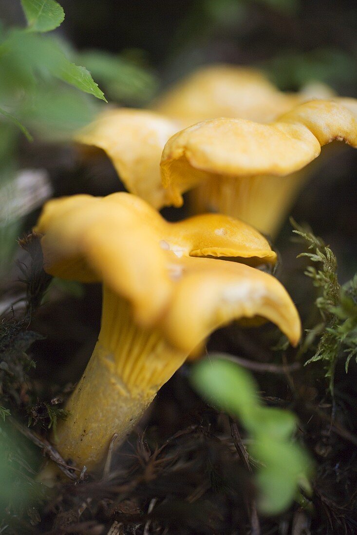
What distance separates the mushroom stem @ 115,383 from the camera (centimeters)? 13.2 cm, roughly.
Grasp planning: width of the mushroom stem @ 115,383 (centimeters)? Something like 1.7 cm.
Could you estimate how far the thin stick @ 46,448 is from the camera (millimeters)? 137 mm.
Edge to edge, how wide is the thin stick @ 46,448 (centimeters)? Roughly 0.2 cm.
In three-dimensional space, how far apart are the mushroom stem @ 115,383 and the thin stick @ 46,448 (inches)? My estimate is 1.0 in.
